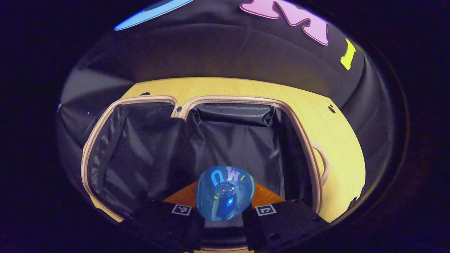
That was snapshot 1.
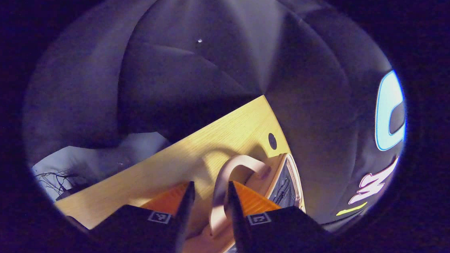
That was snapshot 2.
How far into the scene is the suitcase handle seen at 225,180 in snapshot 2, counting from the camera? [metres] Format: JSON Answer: {"answer_m": 0.140}
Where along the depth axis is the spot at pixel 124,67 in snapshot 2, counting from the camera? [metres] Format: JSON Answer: {"answer_m": 0.213}
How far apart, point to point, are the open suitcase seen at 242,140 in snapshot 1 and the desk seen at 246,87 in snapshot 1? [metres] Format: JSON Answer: {"answer_m": 0.259}
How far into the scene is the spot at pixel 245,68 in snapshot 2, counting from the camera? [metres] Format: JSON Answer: {"answer_m": 0.347}
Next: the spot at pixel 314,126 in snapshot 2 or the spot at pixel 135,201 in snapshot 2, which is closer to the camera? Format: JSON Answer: {"answer": "spot at pixel 135,201 in snapshot 2"}
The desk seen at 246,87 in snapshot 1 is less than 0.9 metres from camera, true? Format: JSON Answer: {"answer": true}
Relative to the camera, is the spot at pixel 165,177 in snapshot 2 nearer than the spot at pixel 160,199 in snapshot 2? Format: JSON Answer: {"answer": false}
